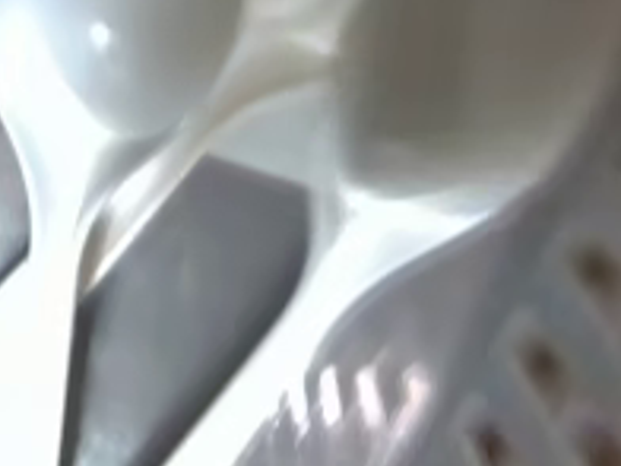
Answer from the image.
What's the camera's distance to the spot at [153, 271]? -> Its depth is about 14.7 cm.
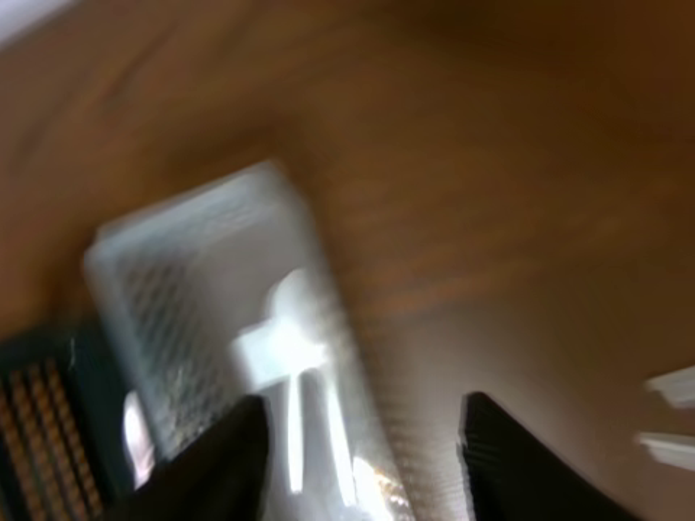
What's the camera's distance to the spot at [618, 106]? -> Its depth is about 31.7 cm.
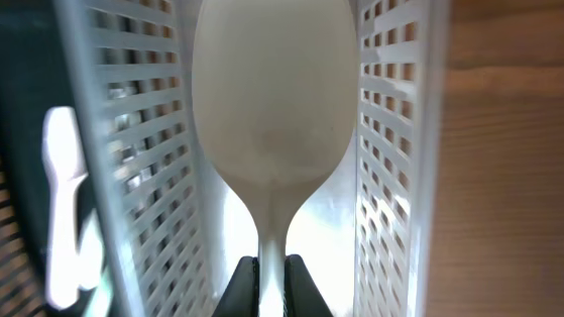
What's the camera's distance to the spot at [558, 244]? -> Its depth is about 21.9 cm.
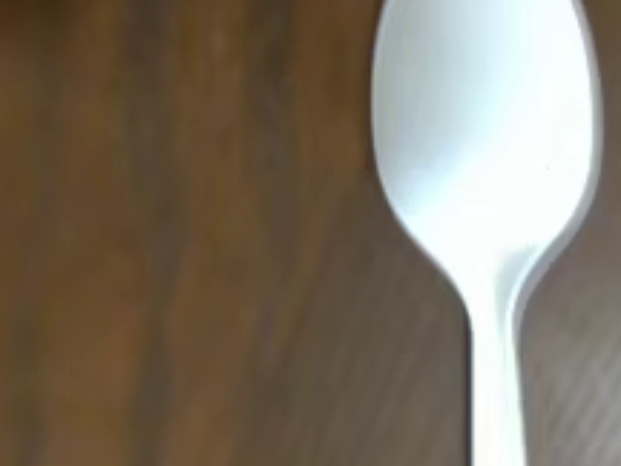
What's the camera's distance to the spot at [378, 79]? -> Its depth is about 15.7 cm.
